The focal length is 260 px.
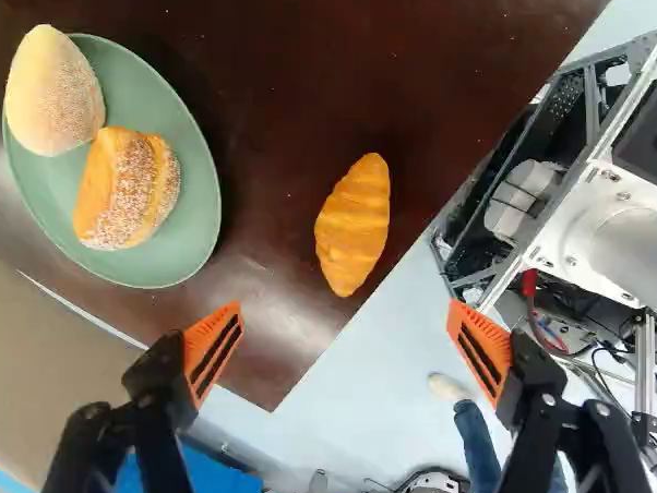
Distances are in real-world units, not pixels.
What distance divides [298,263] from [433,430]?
64.61 inches

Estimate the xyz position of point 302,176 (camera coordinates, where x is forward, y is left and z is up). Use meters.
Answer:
(0.259, 0.025, 0.069)

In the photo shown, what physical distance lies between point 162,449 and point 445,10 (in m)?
0.306

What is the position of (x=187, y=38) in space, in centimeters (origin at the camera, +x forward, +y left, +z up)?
(23.3, 12.2, 18.0)

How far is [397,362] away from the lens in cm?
126.9

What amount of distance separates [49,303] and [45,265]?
1.096 ft

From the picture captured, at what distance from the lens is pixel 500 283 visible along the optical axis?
458 millimetres

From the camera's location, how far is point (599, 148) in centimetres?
35.8

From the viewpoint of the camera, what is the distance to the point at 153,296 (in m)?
0.350

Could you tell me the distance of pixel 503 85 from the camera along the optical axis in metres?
0.201

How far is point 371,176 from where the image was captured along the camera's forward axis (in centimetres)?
22.0

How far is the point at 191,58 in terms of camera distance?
0.239m

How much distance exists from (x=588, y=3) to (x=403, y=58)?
0.137 meters

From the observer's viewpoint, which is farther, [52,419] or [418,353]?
[418,353]

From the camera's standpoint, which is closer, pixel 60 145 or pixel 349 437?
pixel 60 145

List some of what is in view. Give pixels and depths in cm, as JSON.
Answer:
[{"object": "sugared roll", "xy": [127, 191], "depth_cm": 23.4}, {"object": "green plate", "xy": [194, 244], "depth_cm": 30.0}, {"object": "round bun", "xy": [54, 92], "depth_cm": 22.7}]

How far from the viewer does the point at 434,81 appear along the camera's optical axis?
0.209m

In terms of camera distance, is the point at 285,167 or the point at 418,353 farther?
the point at 418,353
